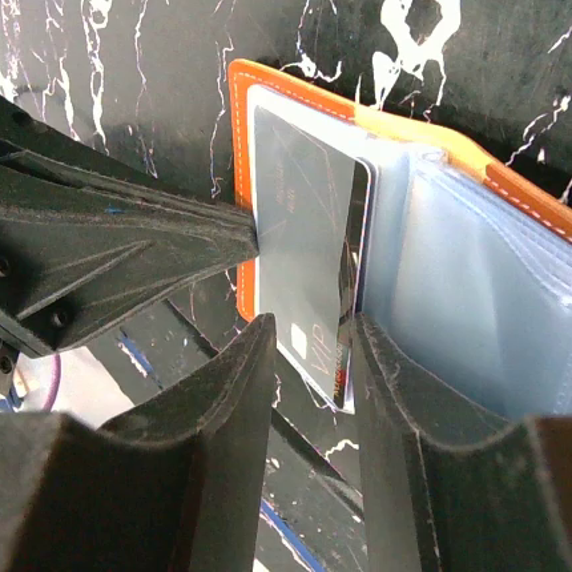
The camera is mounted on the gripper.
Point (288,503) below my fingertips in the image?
yes
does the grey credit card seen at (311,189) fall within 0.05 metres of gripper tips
yes
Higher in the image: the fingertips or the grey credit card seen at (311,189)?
the grey credit card seen at (311,189)
